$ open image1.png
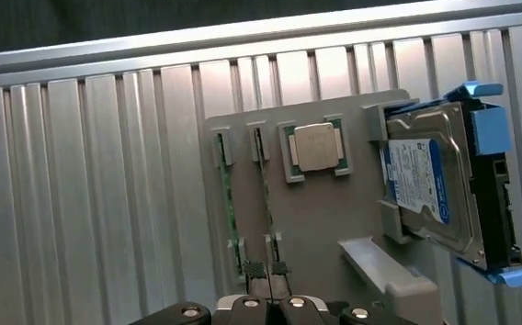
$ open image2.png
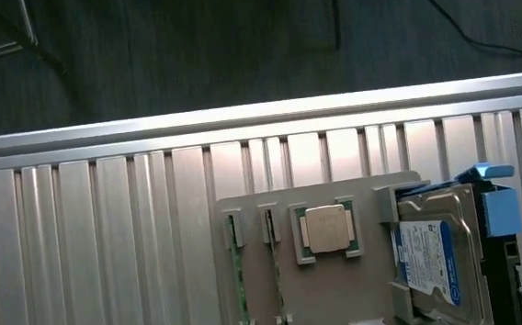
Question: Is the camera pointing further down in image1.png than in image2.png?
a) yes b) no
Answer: a)

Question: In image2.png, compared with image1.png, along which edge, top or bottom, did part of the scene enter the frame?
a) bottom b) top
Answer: b)

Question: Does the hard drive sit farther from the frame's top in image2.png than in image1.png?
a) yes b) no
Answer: a)

